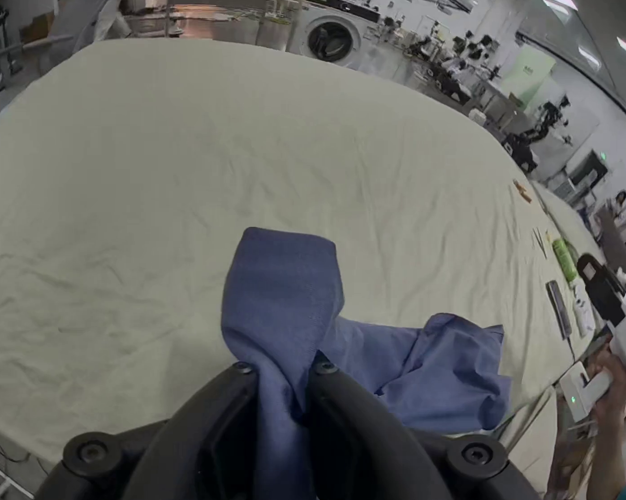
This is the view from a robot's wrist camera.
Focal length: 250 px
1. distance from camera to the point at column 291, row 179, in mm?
380 mm
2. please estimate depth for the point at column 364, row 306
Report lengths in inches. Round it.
12 in
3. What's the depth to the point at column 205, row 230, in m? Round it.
0.29 m
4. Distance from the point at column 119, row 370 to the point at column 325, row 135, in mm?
510 mm
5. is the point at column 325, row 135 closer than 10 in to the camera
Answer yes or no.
no
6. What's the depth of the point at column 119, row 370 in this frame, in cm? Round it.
18 cm
